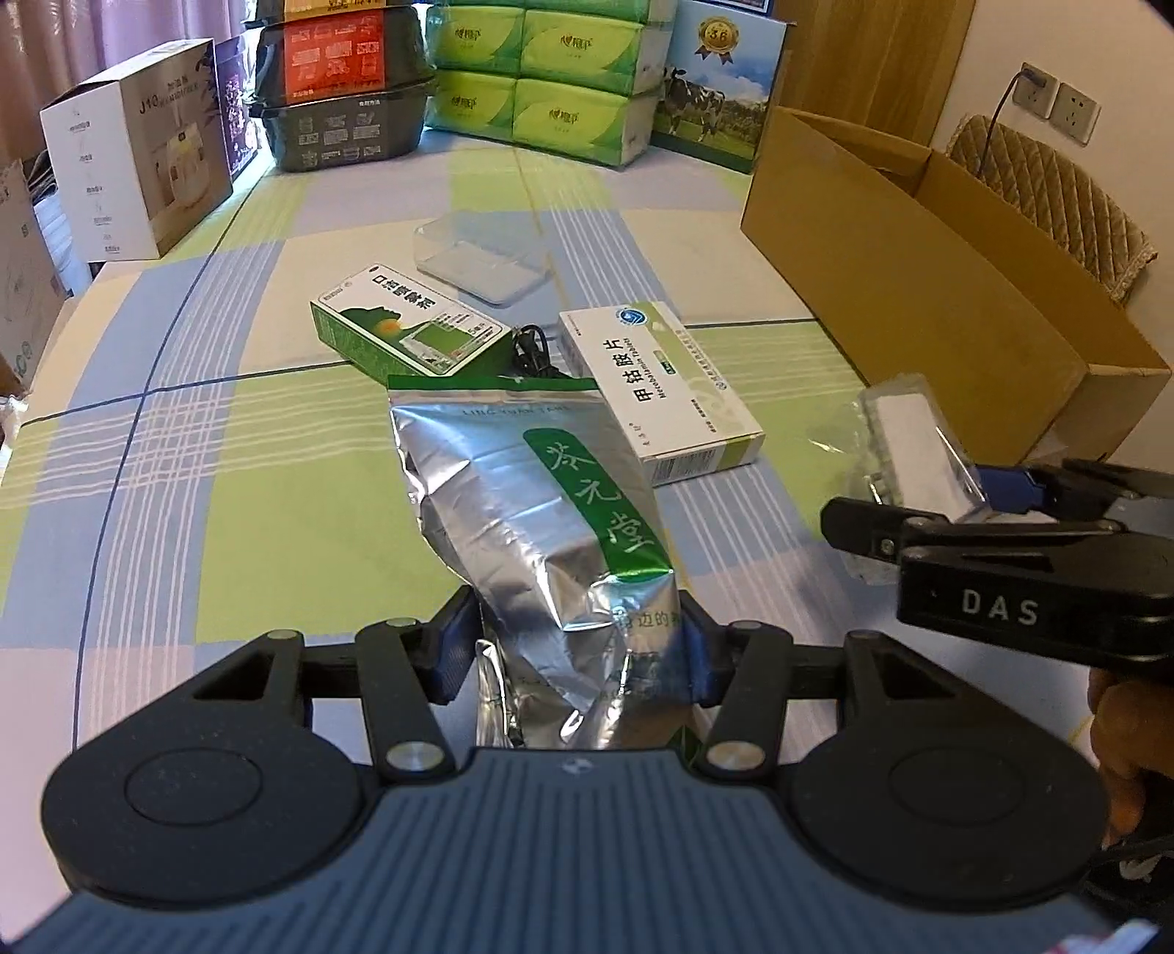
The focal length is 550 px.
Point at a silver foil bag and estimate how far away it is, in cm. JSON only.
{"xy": [527, 488], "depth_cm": 13.9}
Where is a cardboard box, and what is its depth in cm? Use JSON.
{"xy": [915, 266], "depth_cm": 26.7}
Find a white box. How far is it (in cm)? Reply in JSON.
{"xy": [682, 415], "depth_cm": 26.5}
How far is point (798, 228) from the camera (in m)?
0.38
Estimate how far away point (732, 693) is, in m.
0.08
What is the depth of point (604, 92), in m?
0.45
